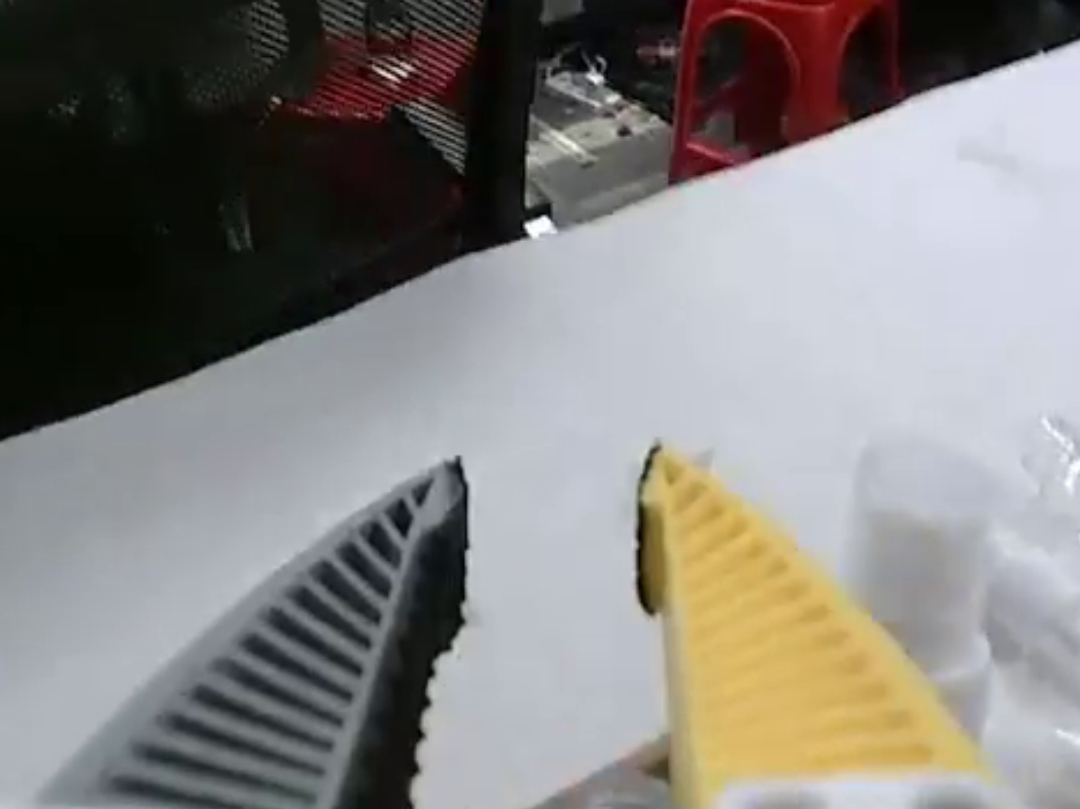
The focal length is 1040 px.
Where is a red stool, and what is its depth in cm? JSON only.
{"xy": [792, 21], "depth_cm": 167.8}
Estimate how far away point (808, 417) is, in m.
0.361
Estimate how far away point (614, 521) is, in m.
0.330
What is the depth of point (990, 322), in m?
0.393
